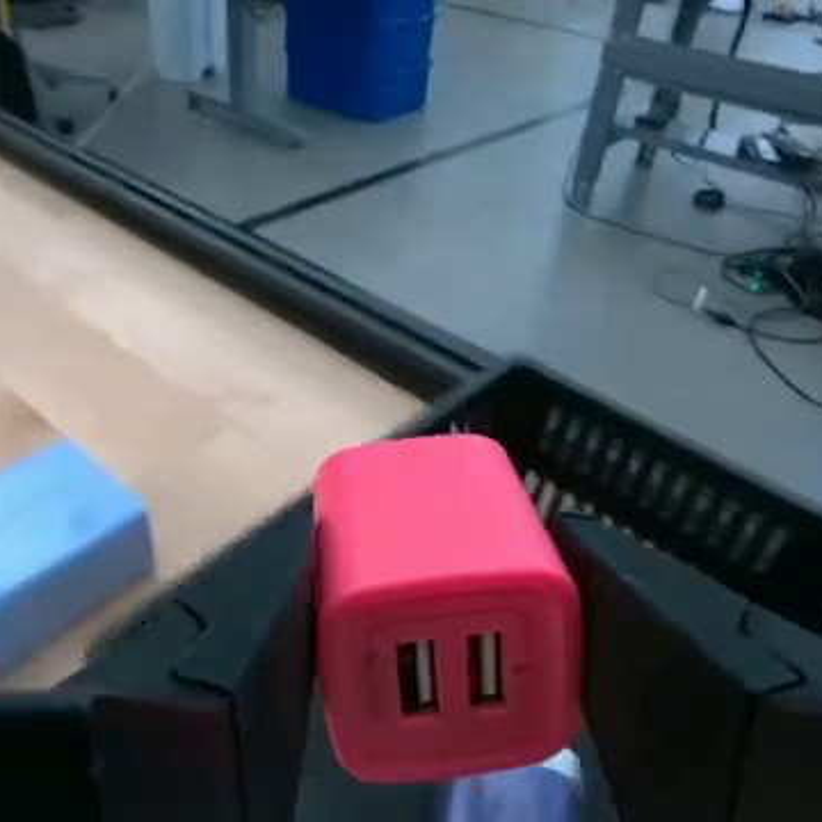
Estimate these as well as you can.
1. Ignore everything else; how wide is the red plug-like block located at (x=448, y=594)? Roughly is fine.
3 cm
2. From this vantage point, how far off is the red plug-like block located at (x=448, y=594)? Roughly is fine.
8 cm.
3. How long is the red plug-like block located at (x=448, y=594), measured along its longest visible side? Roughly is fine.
Around 5 cm, longest side.
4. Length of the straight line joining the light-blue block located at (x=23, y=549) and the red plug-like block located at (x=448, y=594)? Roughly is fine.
Roughly 15 cm.
